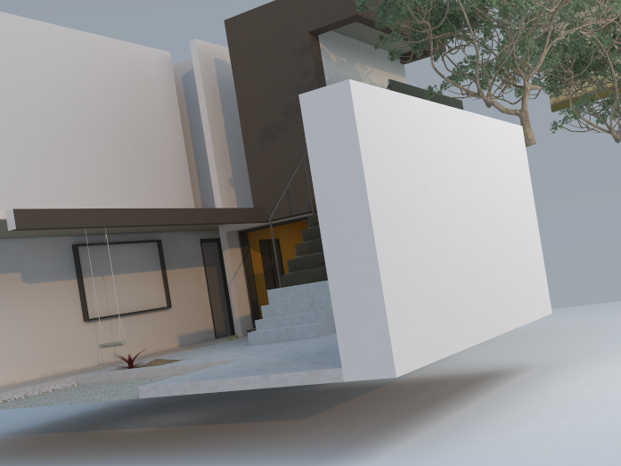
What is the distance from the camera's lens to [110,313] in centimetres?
1369

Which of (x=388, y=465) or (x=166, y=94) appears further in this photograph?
(x=166, y=94)

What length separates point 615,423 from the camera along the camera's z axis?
599cm

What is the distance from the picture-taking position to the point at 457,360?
38.0 feet

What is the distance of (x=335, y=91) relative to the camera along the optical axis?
6281 millimetres

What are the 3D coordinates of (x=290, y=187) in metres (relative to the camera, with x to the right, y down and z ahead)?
(-0.34, -0.80, 14.05)

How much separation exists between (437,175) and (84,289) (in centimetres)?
780

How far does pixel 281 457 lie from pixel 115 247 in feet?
26.3

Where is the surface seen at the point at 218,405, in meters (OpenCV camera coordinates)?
(-1.27, 2.41, 10.95)

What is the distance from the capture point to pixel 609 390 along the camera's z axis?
7334mm

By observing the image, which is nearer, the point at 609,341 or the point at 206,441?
the point at 206,441

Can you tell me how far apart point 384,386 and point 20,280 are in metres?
5.98

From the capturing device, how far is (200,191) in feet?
54.8

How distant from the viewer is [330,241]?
6.35 m

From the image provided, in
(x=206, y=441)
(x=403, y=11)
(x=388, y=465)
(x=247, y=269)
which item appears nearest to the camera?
(x=388, y=465)

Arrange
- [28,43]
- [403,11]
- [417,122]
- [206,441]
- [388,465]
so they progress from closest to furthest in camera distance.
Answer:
[388,465], [417,122], [206,441], [403,11], [28,43]

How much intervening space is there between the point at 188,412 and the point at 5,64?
634 centimetres

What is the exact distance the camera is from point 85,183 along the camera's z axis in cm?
1378

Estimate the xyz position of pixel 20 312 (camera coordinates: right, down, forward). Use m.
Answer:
(-4.40, 1.22, 12.29)

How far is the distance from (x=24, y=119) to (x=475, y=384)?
27.5 ft

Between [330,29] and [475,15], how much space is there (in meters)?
2.57

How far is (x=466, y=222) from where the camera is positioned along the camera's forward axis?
25.3 feet

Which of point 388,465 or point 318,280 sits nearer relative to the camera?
point 388,465
